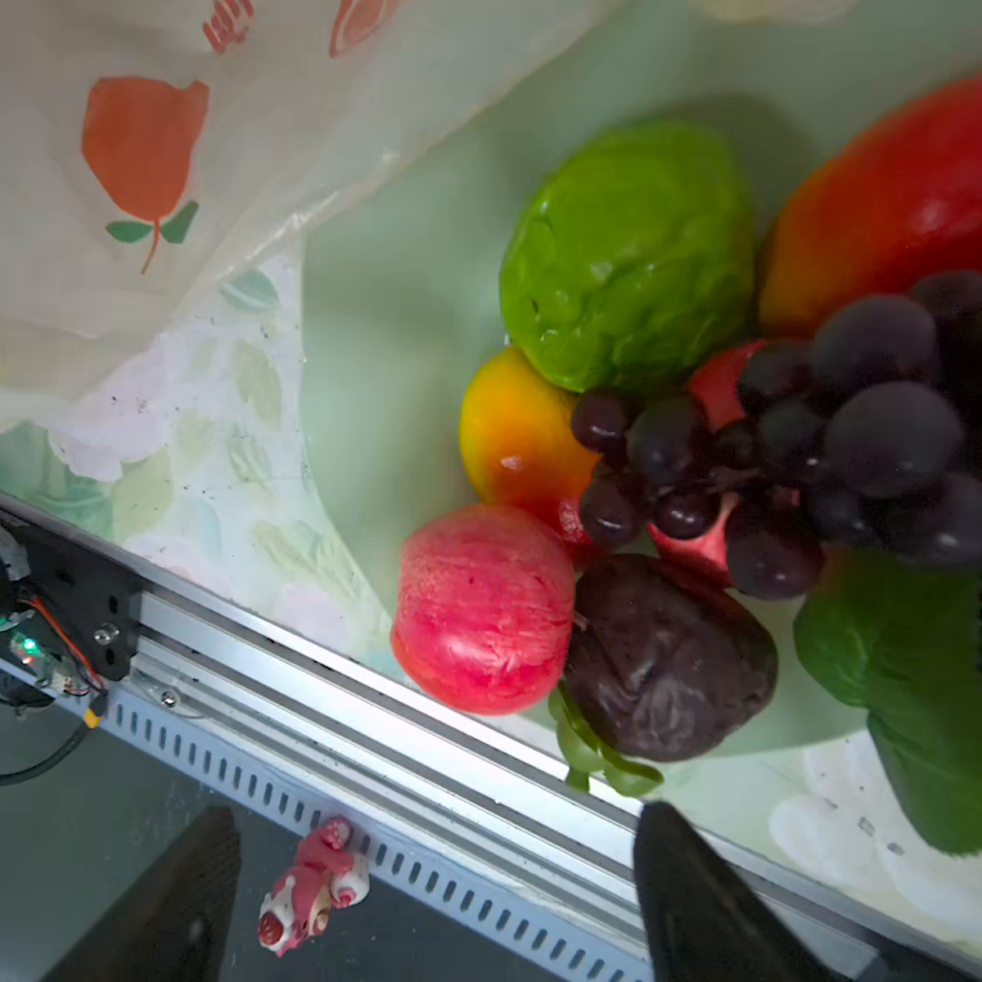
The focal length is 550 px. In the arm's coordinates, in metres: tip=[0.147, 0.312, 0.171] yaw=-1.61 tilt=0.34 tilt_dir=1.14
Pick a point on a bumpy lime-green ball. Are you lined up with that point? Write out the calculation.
Bumpy lime-green ball: pixel (626, 256)
Spot straight below the gripper: (496, 649)
Error right in the picture ≈ 0.023 m
Error up in the picture ≈ 0.091 m
Picture right, in the arm's axes = (cos(yaw), sin(yaw)) = (cos(-1.61), sin(-1.61)) = (-0.039, -0.999)
Picture up, in the arm's axes = (-sin(yaw), cos(yaw)) = (0.999, -0.039)
Move = error right × picture right + error up × picture up = 0.023 × (-0.039, -0.999) + 0.091 × (0.999, -0.039) = (0.090, -0.027) m
Goal = tip + move = (0.147, 0.312) + (0.090, -0.027) = (0.237, 0.285) m
Length of the move = √(0.090² + (-0.027)²) = 0.094 m
Lined up (within 0.02 m)? 0.094 ≥ 0.02, so no
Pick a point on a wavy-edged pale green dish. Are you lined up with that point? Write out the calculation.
Wavy-edged pale green dish: pixel (404, 339)
Spot straight below the gripper: (496, 649)
Error right in the picture ≈ -0.047 m
Error up in the picture ≈ 0.070 m
Picture right, in the arm's axes = (cos(yaw), sin(yaw)) = (cos(-1.61), sin(-1.61)) = (-0.039, -0.999)
Picture up, in the arm's axes = (-sin(yaw), cos(yaw)) = (0.999, -0.039)
Move = error right × picture right + error up × picture up = -0.047 × (-0.039, -0.999) + 0.070 × (0.999, -0.039) = (0.072, 0.044) m
Goal = tip + move = (0.147, 0.312) + (0.072, 0.044) = (0.219, 0.356) m
Length of the move = √(0.072² + 0.044²) = 0.084 m
Lined up (within 0.02 m)? 0.084 ≥ 0.02, so no
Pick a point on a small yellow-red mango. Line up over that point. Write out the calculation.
Small yellow-red mango: pixel (515, 432)
Spot straight below the gripper: (496, 649)
Error right in the picture ≈ -0.007 m, after correcting for the viewing angle (in raw pixels, the point is right of the landing spot)
Error up in the picture ≈ 0.044 m
Picture right, in the arm's axes = (cos(yaw), sin(yaw)) = (cos(-1.61), sin(-1.61)) = (-0.039, -0.999)
Picture up, in the arm's axes = (-sin(yaw), cos(yaw)) = (0.999, -0.039)
Move = error right × picture right + error up × picture up = -0.007 × (-0.039, -0.999) + 0.044 × (0.999, -0.039) = (0.044, 0.005) m
Goal = tip + move = (0.147, 0.312) + (0.044, 0.005) = (0.191, 0.317) m
Length of the move = √(0.044² + 0.005²) = 0.044 m
Lined up already (within 0.02 m)? 0.044 ≥ 0.02, so no
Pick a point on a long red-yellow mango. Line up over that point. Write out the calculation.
Long red-yellow mango: pixel (924, 197)
Spot straight below the gripper: (496, 649)
Error right in the picture ≈ 0.081 m
Error up in the picture ≈ 0.100 m
Picture right, in the arm's axes = (cos(yaw), sin(yaw)) = (cos(-1.61), sin(-1.61)) = (-0.039, -0.999)
Picture up, in the arm's axes = (-sin(yaw), cos(yaw)) = (0.999, -0.039)
Move = error right × picture right + error up × picture up = 0.081 × (-0.039, -0.999) + 0.100 × (0.999, -0.039) = (0.097, -0.085) m
Goal = tip + move = (0.147, 0.312) + (0.097, -0.085) = (0.244, 0.227) m
Length of the move = √(0.097² + (-0.085)²) = 0.129 m
Lined up already (within 0.02 m)? 0.129 ≥ 0.02, so no
